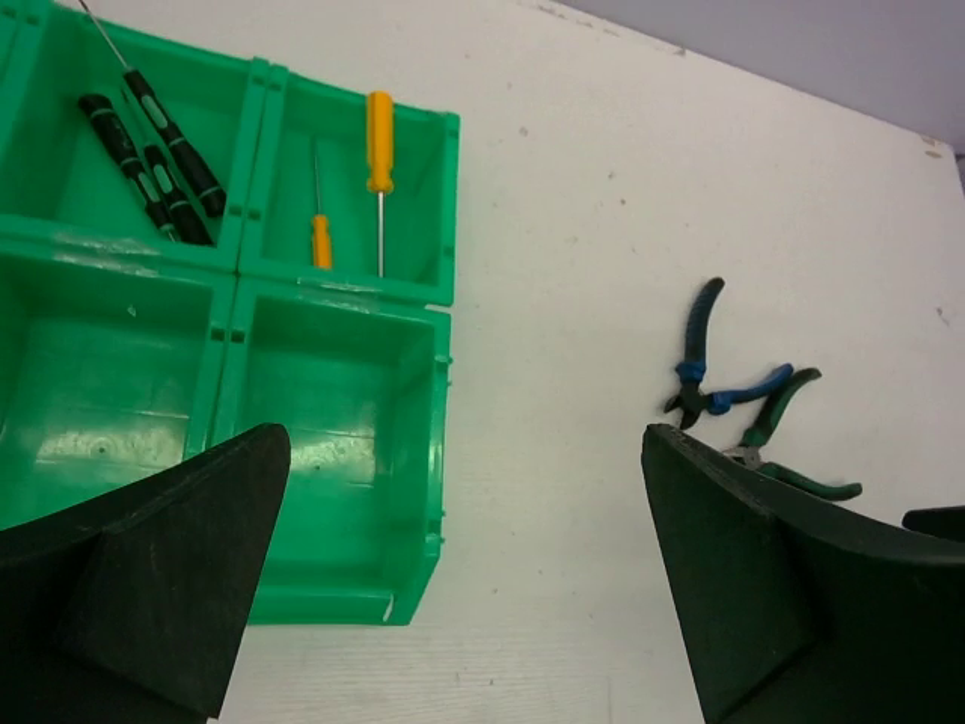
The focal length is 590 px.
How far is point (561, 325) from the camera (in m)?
0.47
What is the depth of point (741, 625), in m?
0.09
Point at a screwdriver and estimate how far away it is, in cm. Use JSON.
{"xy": [196, 172], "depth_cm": 36.7}
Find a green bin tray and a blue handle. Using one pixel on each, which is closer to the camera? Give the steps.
Green bin tray: at (340, 368), depth ≈ 39.0 cm
Blue handle: at (721, 400), depth ≈ 48.2 cm
Compare the depths: 39.0 < 48.2
Closer: green bin tray
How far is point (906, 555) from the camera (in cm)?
6.2
